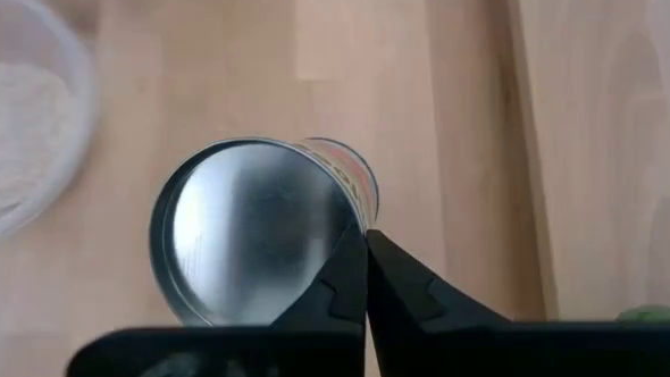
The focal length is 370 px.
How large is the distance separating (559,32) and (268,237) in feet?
0.660

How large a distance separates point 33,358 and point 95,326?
0.043 meters

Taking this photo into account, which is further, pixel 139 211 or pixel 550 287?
pixel 139 211

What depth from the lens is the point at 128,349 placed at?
34mm

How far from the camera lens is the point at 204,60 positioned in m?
0.256

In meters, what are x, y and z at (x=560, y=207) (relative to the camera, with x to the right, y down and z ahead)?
(0.117, 0.010, 0.193)

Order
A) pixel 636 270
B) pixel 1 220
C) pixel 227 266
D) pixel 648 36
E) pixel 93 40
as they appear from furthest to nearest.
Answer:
pixel 93 40 → pixel 1 220 → pixel 648 36 → pixel 636 270 → pixel 227 266

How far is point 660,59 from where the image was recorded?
0.203m

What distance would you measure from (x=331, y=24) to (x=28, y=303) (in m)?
0.272

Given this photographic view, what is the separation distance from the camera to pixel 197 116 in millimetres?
250

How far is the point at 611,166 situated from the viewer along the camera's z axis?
0.194 m

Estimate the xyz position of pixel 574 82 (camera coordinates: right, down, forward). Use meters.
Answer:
(0.130, -0.058, 0.202)

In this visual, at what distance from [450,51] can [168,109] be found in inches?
7.77

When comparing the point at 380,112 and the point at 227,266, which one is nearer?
the point at 227,266

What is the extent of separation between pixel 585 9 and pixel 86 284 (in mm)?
342

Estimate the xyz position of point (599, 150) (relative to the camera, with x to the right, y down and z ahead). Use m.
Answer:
(0.139, -0.020, 0.195)

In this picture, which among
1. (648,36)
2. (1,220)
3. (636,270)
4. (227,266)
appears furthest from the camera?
(1,220)

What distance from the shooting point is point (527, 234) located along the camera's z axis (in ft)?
0.763

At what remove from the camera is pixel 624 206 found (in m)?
0.190

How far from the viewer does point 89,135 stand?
0.242m

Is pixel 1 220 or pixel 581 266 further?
pixel 1 220

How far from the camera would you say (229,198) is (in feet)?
0.373

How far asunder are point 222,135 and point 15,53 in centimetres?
15.5
